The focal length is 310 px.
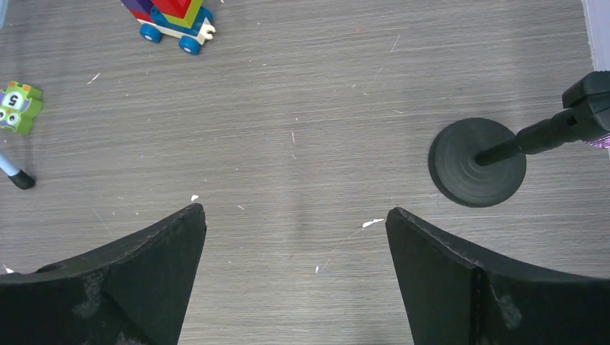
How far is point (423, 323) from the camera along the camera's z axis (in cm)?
10.6

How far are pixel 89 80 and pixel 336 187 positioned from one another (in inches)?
15.49

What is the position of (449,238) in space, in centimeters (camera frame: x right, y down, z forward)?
(4.8, 2.0, 10.1)

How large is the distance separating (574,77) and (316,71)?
0.32 metres

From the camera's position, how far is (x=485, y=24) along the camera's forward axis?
405 millimetres

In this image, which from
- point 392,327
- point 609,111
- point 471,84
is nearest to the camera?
point 609,111

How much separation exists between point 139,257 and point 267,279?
12.44 inches

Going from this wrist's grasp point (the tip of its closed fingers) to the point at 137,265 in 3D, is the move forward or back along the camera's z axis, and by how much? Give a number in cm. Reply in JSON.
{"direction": "back", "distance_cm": 6.2}

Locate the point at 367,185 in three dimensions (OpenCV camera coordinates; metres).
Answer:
(0.084, 0.012, 0.390)

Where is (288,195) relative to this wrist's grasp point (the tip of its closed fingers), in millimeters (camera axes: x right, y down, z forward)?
(-13, 7, 249)

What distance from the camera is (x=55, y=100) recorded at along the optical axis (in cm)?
45.4

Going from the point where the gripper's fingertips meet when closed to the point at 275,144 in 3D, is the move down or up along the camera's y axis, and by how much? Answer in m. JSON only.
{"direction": "up", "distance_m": 0.060}

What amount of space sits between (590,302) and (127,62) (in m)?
0.54

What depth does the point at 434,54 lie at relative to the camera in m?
0.41

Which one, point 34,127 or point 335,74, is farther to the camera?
point 34,127

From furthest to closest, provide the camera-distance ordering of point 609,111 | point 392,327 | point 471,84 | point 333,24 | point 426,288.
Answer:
point 333,24 > point 471,84 > point 392,327 > point 609,111 > point 426,288

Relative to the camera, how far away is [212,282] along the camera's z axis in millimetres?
393

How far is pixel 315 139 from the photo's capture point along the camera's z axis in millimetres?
406

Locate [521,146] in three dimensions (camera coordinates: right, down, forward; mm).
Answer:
(194, -26, 271)

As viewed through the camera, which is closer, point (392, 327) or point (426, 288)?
point (426, 288)

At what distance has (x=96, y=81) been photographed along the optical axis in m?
0.45

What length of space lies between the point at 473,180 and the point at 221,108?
0.33 meters

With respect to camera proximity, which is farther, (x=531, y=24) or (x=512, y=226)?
(x=531, y=24)

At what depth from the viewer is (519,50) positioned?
39.6 centimetres

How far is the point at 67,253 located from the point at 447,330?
0.49m

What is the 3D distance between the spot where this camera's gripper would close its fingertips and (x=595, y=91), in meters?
0.18

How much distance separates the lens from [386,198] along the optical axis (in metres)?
0.39
